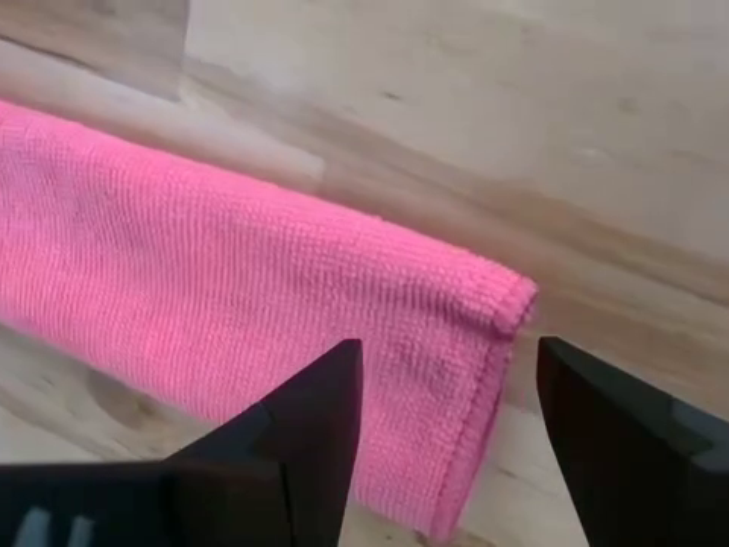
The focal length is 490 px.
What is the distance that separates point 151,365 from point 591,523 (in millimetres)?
122

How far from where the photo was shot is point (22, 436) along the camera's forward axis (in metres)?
0.215

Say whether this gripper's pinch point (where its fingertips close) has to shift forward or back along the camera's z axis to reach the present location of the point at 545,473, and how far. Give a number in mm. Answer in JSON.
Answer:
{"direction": "forward", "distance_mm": 20}

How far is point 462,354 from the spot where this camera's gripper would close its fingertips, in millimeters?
3

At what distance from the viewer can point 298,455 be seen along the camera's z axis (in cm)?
6.3

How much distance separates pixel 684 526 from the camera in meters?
0.055

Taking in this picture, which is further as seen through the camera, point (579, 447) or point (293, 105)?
point (293, 105)

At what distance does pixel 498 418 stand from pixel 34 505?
11.2 centimetres

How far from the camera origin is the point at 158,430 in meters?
0.181

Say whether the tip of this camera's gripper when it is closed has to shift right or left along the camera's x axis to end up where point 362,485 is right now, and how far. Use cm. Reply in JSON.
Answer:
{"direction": "left", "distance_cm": 2.0}

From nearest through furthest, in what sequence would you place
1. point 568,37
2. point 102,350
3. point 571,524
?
1. point 568,37
2. point 571,524
3. point 102,350

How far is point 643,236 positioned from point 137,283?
0.436 feet

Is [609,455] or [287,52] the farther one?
[287,52]

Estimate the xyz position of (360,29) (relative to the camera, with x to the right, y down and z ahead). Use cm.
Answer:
(-0.1, -5.9, 12.0)

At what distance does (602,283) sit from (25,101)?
0.606ft

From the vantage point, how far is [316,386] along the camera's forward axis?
81 millimetres

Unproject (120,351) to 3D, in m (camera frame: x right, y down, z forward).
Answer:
(-0.071, 0.023, 0.150)

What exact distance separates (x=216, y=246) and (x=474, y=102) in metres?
0.073

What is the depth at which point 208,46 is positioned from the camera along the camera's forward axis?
0.137 m

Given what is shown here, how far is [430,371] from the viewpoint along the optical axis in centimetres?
11.4

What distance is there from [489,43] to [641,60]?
3.2cm

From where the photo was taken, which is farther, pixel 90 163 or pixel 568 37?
pixel 90 163

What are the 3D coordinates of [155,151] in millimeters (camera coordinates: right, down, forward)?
(-57, -33, 139)

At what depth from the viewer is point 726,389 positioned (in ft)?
0.345

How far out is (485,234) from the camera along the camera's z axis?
11.9 cm

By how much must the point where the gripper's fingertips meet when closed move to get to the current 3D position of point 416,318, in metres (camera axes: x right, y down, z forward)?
(-0.008, -0.009, 0.004)

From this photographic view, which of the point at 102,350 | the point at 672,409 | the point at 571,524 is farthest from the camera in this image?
the point at 102,350
